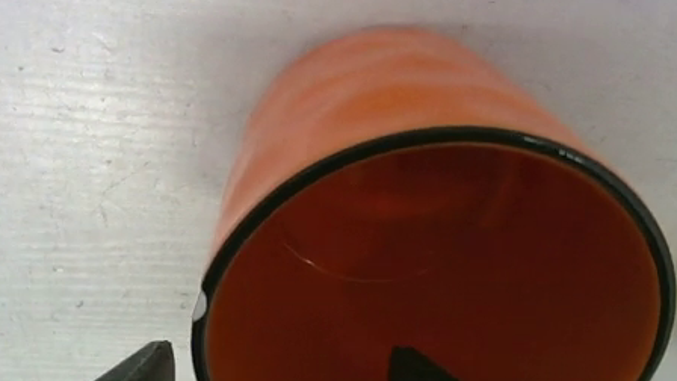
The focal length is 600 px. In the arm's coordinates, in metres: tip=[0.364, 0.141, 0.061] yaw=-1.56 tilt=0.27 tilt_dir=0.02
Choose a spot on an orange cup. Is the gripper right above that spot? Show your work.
Orange cup: at (410, 206)
Where the gripper would land: (279, 354)
Gap right in the picture ≈ 0.039 m
Gap up in the picture ≈ 0.016 m
Picture right, in the arm's axes = (cos(yaw), sin(yaw)) = (cos(-1.56), sin(-1.56)) = (0.011, -1.000)
Picture up, in the arm's axes = (-sin(yaw), cos(yaw)) = (1.000, 0.011)
Move = gap right * picture right + gap up * picture up = 0.039 * (0.011, -1.000) + 0.016 * (1.000, 0.011) = (0.016, -0.039) m
Target = tip + move = (0.364, 0.141) + (0.016, -0.039) = (0.380, 0.102) m
Distance to move = sqrt(0.016^2 + (-0.039)^2) = 0.042 m
Lined up (within 0.02 m)? 0.042 >= 0.02, so no
